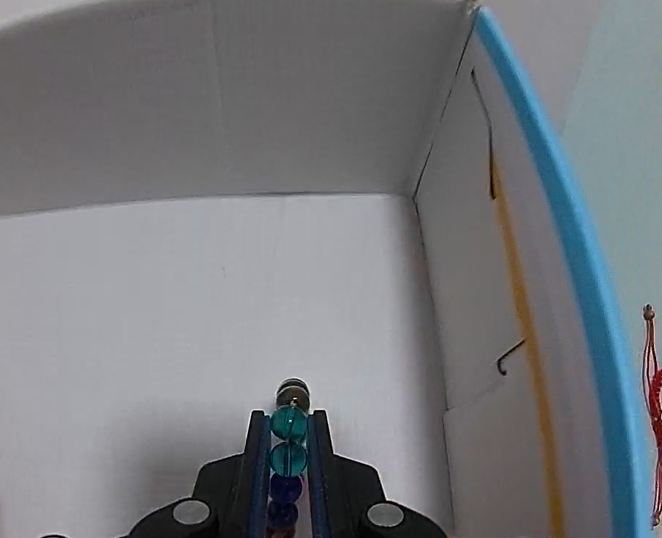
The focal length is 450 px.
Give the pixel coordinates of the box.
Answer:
(133, 56)

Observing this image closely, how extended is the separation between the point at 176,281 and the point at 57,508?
0.121 m

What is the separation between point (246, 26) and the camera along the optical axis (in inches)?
5.62

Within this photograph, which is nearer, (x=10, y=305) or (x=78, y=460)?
(x=78, y=460)

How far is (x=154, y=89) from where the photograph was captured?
0.162 m

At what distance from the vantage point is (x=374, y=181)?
226 mm

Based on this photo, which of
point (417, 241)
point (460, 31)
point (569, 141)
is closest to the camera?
point (460, 31)

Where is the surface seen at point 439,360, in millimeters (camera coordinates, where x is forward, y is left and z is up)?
(197, -49, -40)

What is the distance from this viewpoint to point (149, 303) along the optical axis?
19.9cm

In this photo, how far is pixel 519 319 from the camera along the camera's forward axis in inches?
4.80

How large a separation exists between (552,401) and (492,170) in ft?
0.244

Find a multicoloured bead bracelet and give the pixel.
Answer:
[286,462]

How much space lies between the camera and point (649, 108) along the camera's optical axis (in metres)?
0.353

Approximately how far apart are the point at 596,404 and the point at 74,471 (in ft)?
0.641

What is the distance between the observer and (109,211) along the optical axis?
22.0 centimetres

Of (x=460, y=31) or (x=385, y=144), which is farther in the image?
(x=385, y=144)

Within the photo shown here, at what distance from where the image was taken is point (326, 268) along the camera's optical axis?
214mm

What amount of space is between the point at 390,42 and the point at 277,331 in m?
0.129

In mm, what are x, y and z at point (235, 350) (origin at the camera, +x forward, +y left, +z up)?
(192, 41, -35)
